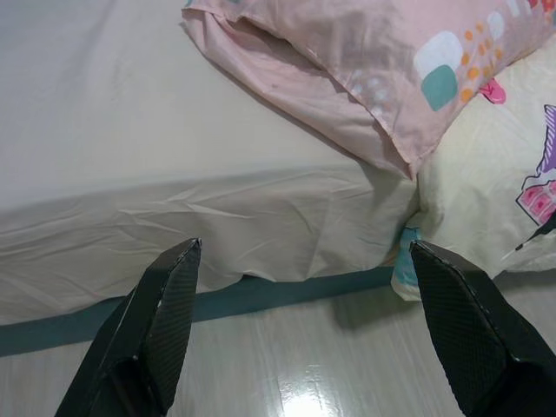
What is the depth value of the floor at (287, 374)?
67.9 cm from the camera.
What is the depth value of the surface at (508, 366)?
6.6 cm from the camera.
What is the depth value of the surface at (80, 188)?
37.5 cm from the camera.
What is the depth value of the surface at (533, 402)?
6.6 cm from the camera.
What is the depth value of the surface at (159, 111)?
43.6 cm from the camera.
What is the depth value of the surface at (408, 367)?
72.1 cm from the camera.
